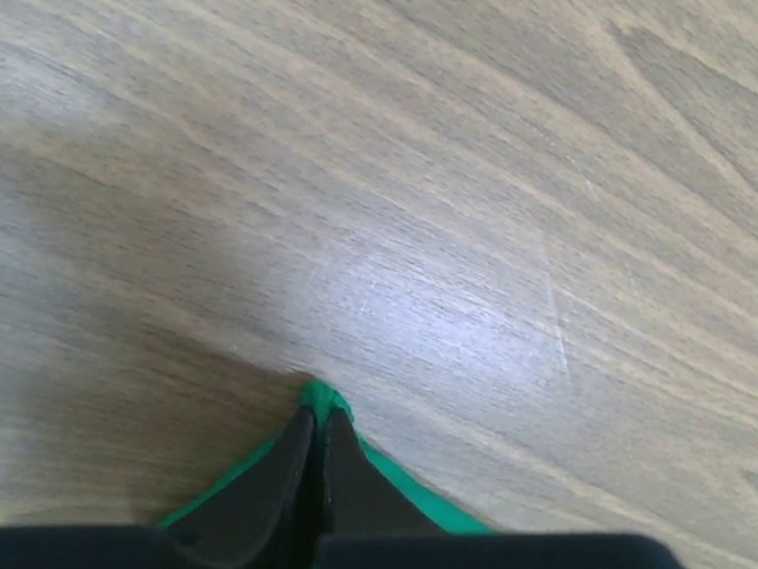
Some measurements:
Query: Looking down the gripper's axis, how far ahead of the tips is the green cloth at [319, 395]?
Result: 0.7cm
